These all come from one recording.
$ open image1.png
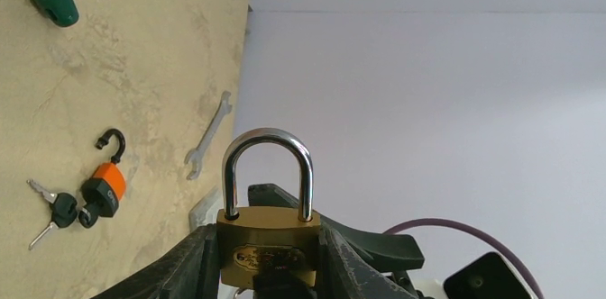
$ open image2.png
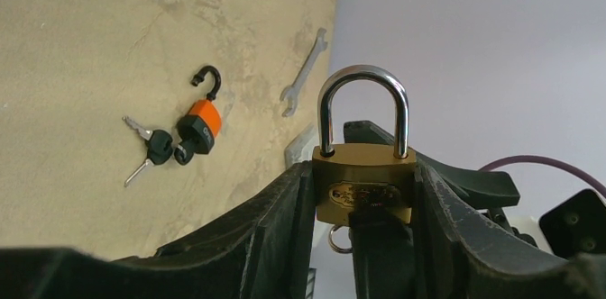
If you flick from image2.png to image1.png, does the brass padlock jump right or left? left
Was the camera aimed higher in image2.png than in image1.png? no
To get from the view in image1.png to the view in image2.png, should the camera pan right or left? left
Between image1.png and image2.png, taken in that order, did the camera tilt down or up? down
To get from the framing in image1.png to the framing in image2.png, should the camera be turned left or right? left
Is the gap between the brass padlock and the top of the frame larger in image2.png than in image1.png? no
